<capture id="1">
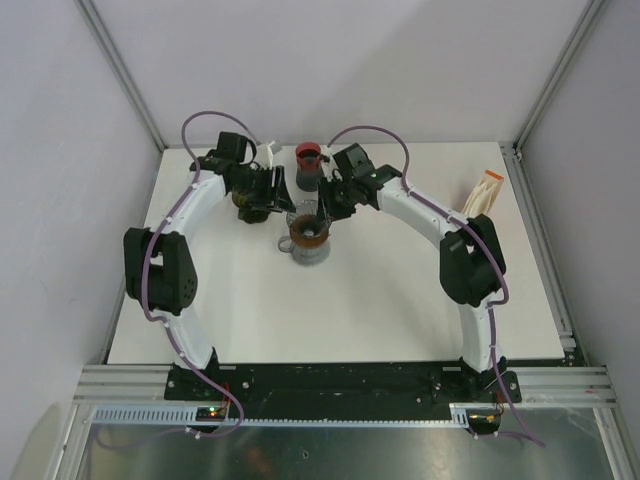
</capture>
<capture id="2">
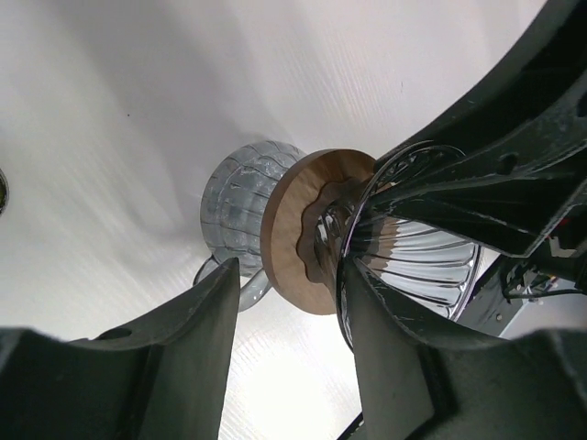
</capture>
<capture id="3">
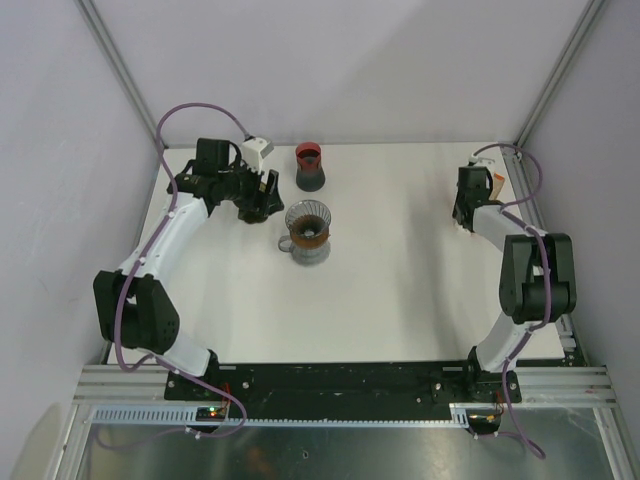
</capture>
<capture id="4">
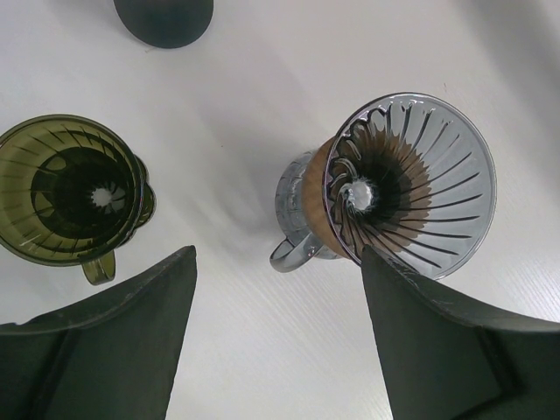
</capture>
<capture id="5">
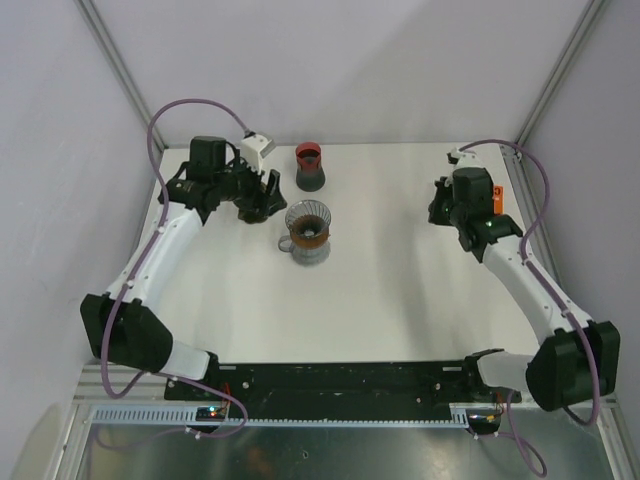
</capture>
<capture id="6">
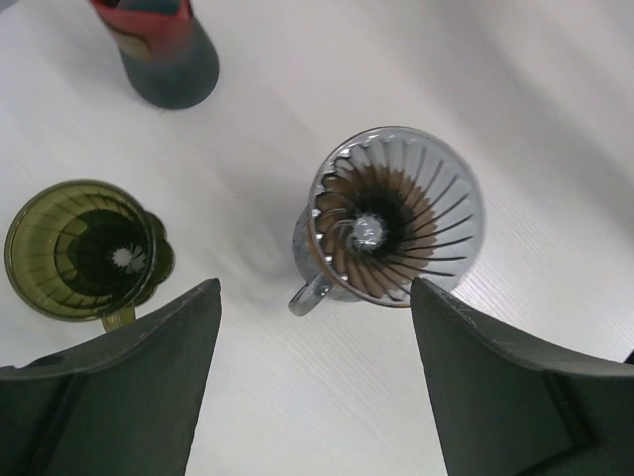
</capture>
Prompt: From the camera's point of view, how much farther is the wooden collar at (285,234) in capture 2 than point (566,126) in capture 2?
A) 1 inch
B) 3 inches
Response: B)

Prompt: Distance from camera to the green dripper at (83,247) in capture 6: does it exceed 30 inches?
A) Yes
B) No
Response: B)

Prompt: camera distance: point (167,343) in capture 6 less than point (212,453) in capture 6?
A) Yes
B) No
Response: A)

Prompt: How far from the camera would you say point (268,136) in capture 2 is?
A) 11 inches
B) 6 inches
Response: A)

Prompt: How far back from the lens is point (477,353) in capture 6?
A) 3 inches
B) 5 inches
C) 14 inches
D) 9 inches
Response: A)

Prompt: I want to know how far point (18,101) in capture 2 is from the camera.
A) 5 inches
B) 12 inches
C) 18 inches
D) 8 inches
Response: D)

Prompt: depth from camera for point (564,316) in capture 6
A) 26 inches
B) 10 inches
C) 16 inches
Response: C)

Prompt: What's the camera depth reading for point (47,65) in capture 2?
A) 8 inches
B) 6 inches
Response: A)

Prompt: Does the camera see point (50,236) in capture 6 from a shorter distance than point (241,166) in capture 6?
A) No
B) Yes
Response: B)

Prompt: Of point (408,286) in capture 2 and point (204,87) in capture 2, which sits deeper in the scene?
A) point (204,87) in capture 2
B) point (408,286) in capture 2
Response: A)

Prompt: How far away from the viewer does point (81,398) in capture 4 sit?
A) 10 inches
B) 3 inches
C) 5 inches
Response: B)

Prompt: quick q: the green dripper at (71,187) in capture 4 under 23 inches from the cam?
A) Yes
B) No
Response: A)

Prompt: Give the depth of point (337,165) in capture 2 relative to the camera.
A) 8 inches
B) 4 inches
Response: A)

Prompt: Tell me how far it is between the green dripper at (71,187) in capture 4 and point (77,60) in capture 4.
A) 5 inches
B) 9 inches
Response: A)

